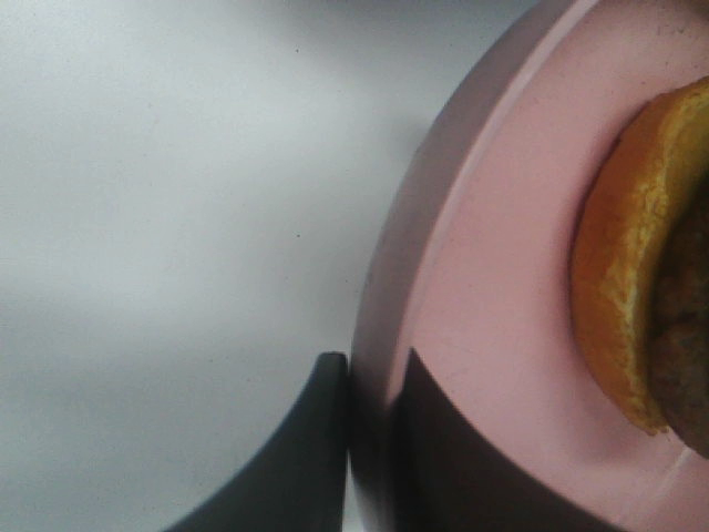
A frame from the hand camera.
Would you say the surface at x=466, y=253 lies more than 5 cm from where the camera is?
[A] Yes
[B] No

A

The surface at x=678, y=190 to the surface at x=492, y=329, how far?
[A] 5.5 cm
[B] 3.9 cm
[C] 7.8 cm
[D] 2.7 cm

A

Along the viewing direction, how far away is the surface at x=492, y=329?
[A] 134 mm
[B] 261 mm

A

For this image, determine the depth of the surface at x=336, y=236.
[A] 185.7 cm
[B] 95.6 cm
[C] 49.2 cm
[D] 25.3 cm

D

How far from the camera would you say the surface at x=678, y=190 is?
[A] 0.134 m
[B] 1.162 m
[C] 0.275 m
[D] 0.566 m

A

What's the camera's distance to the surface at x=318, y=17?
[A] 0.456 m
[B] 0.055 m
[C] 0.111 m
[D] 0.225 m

D

